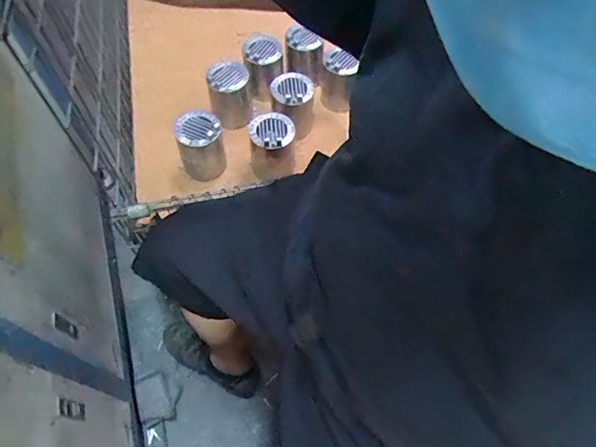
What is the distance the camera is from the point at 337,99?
1.00m

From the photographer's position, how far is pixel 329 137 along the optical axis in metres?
1.02

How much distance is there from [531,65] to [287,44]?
0.91 m

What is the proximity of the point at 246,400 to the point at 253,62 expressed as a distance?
79.3cm

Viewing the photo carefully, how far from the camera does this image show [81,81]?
71.7 cm

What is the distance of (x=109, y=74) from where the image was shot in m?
0.84

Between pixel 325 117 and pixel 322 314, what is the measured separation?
0.66 metres

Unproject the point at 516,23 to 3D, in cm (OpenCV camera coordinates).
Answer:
(5.1, -4.7, 10.4)

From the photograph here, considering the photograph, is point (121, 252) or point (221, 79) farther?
point (121, 252)

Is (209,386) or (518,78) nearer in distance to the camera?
(518,78)

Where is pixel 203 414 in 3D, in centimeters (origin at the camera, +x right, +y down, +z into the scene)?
(-23.1, 46.5, 109.3)

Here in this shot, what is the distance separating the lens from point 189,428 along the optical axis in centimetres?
107.4

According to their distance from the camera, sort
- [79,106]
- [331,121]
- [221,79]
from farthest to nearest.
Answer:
[331,121] → [221,79] → [79,106]

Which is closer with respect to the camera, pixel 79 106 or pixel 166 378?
pixel 79 106

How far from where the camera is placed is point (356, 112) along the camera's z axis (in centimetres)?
38.4

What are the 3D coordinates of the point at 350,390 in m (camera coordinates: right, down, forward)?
(0.048, 0.153, 0.411)

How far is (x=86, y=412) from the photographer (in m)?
0.76

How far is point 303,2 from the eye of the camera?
17.01 inches

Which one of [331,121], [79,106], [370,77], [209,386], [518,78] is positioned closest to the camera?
[518,78]

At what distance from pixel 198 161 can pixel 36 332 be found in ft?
1.33

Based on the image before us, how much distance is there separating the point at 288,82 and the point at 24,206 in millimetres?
713

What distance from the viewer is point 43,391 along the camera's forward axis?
0.65 meters

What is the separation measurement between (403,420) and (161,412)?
0.87 meters
